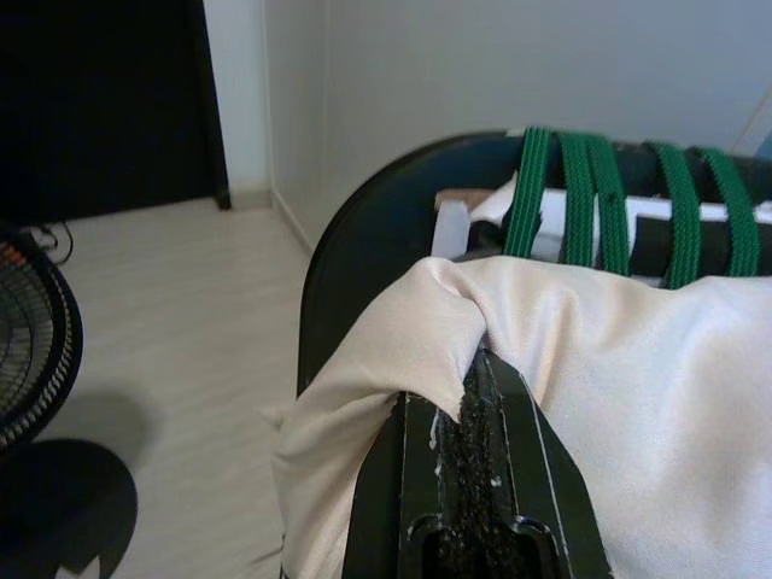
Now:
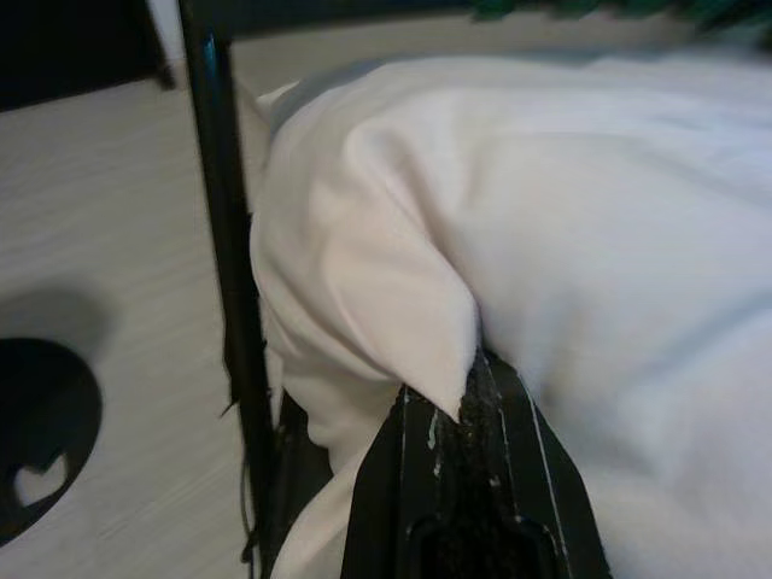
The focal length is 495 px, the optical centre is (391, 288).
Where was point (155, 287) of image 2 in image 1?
[195, 401]
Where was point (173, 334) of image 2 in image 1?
[206, 448]
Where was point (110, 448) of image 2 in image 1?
[140, 554]
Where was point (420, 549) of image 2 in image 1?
on the gripper
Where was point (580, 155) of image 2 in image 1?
hidden
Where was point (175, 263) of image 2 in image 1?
[215, 380]
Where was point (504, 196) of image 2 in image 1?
hidden
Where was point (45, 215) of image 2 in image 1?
[108, 322]
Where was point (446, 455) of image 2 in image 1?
on the gripper
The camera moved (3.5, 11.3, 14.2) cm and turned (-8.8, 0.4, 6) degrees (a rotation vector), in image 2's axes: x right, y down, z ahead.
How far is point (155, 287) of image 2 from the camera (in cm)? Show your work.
Same point in image 1: (195, 401)
Lens distortion: small
Corrected for the turn = (195, 401) rotated by (8.8, -0.4, -6) degrees = (205, 343)
Parallax in y = 343 - 287 = 56 px
Pixels from centre = 343 - 288 = 55 px
Depth = (focal length · move down - pixels from centre · move ahead) / parallax = (495 · 11.3 - 55 · 14.2) / 56 = (5593.5 - 781) / 56 = 4812.5 / 56 = 85.9 cm
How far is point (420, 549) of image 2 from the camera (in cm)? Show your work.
Same point in image 1: it moves with the camera, so can't triangulate
Estimated depth ≈ 6.2 cm
